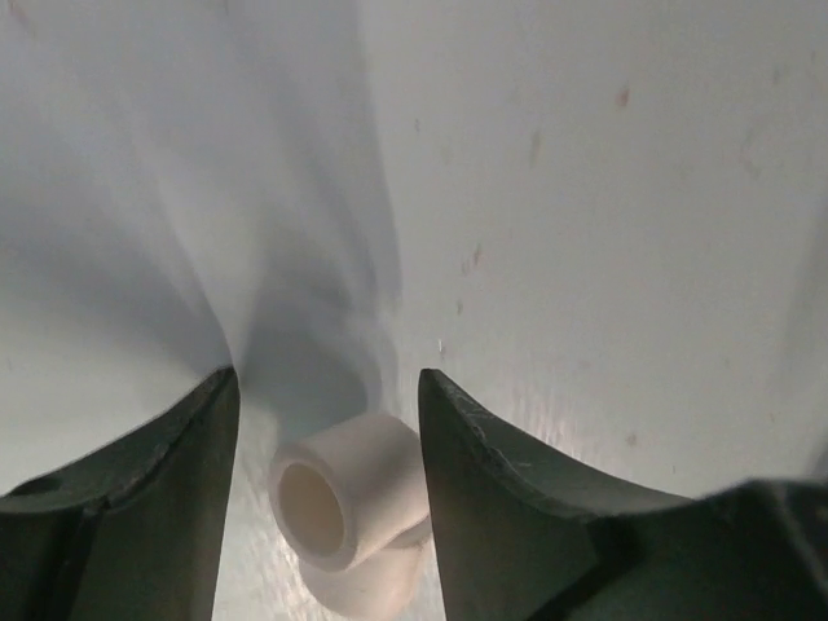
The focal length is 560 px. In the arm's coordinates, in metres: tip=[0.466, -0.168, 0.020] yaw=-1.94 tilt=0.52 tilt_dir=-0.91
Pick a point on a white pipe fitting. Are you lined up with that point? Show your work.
White pipe fitting: pixel (346, 479)
Going straight down, the gripper lands at: (315, 362)
Offset right in the image ≈ -0.002 m
Offset up in the image ≈ -0.011 m
Image right, in the arm's axes = (cos(yaw), sin(yaw)) = (cos(-1.94), sin(-1.94)) = (-0.361, -0.933)
Image up, in the arm's axes = (-sin(yaw), cos(yaw)) = (0.933, -0.361)
Move = offset right × image right + offset up × image up = -0.002 × (-0.361, -0.933) + (-0.011) × (0.933, -0.361) = (-0.010, 0.006) m
Goal = tip + move = (0.466, -0.168) + (-0.010, 0.006) = (0.456, -0.162) m
Length of the move = √((-0.010)² + 0.006²) = 0.012 m
Lined up (within 0.02 m)? 0.012 < 0.02, so yes
